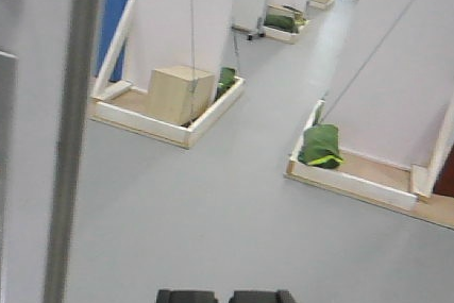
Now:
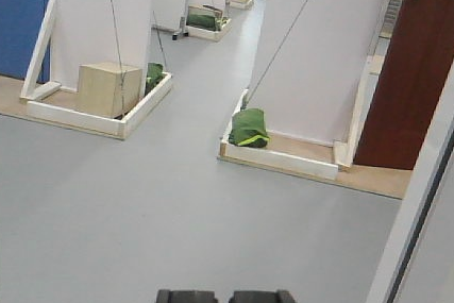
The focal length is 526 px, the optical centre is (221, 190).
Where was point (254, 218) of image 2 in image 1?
[320, 249]
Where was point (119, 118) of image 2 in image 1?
[186, 126]
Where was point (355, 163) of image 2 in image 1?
[435, 192]
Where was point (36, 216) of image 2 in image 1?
[94, 228]
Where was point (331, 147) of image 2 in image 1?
[408, 171]
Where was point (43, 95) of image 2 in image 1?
[113, 95]
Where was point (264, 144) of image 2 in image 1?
[335, 165]
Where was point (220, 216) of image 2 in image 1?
[283, 243]
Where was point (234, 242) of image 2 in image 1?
[296, 276]
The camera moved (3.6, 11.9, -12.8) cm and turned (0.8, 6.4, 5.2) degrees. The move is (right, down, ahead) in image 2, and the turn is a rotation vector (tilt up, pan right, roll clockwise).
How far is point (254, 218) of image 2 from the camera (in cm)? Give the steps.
In image 1: (320, 249)
Lens distortion: small
Corrected for the turn = (320, 249) rotated by (-0.8, -6.4, -5.2) degrees = (266, 249)
Parallax in y = 249 - 218 = 31 px
Pixels from centre = 249 - 190 = 59 px
Depth = (focal length · move down - pixels from centre · move ahead) / parallax = (526 · 11.9 - 59 · (-12.8)) / 31 = (6259.4 - (-755.2)) / 31 = 7014.6 / 31 = 226.3 cm
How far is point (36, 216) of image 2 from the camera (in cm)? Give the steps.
In image 1: (94, 228)
Lens distortion: small
Corrected for the turn = (94, 228) rotated by (-0.8, -6.4, -5.2) degrees = (34, 251)
Parallax in y = 251 - 216 = 35 px
Pixels from centre = 251 - 190 = 61 px
Depth = (focal length · move down - pixels from centre · move ahead) / parallax = (526 · 11.9 - 61 · (-12.8)) / 35 = (6259.4 - (-780.8)) / 35 = 7040.2 / 35 = 201.1 cm
